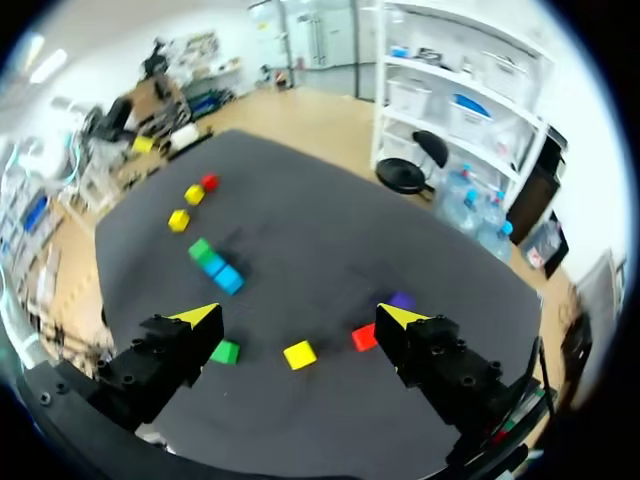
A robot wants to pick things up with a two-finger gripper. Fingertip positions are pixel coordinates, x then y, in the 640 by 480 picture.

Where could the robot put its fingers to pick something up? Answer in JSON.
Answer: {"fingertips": [[182, 202], [210, 193]]}

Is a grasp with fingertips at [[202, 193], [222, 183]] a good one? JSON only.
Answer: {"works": false, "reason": "slips"}

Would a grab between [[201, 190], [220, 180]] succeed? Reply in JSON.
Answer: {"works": true}

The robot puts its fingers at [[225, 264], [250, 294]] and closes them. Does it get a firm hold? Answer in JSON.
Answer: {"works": true}

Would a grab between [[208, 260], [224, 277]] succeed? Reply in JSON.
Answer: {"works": false, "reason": "finger_hits_object"}

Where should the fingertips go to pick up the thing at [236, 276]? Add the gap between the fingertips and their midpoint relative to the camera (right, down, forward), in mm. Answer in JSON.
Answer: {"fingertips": [[213, 288], [250, 278]], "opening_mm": 69, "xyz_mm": [-125, 85, 333]}

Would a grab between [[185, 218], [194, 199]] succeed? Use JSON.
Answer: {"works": false, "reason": "finger_hits_object"}

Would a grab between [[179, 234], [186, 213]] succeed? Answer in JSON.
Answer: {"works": true}

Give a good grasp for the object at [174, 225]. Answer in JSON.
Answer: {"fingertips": [[166, 230], [192, 227]]}

